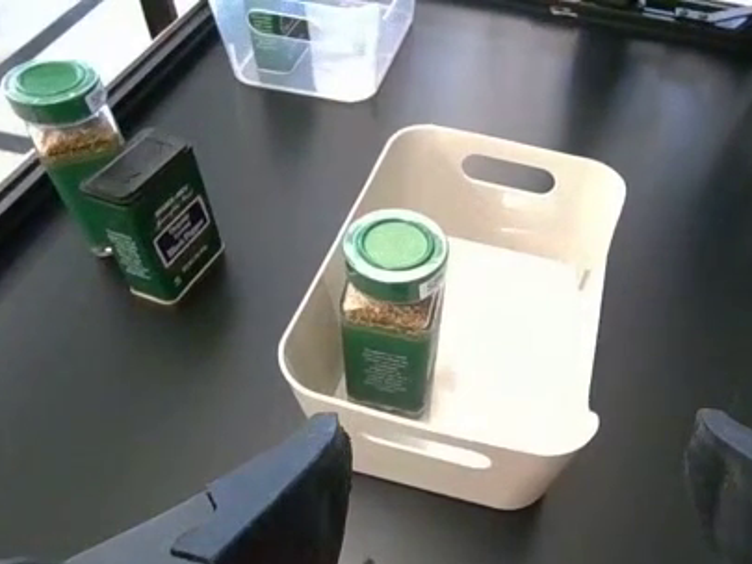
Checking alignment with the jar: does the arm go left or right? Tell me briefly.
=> From what I can see, left.
